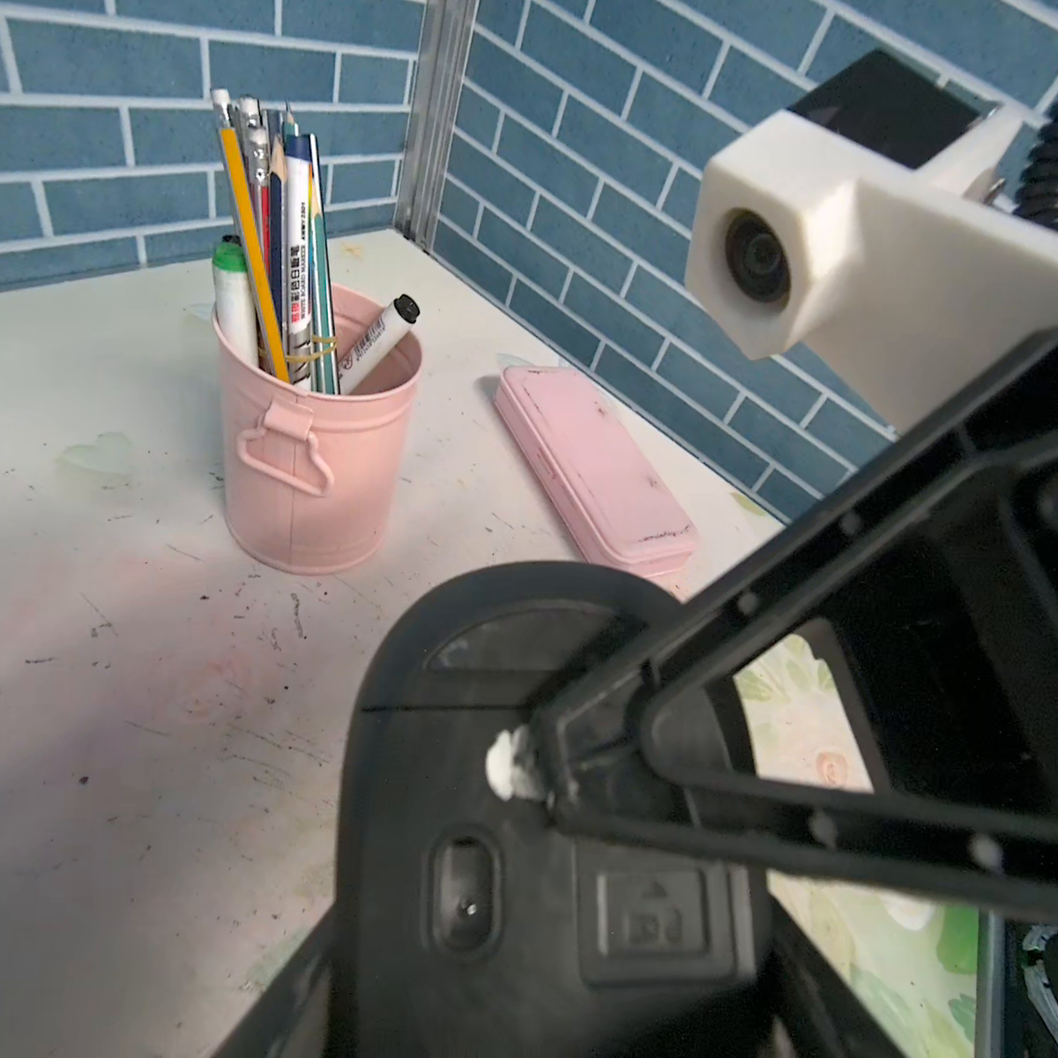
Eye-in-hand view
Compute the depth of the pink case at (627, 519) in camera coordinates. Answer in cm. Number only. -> 41.6
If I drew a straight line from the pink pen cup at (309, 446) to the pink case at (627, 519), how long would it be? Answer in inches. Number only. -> 8.7
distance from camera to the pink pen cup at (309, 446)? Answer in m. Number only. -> 0.264
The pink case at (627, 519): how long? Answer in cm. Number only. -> 19.9
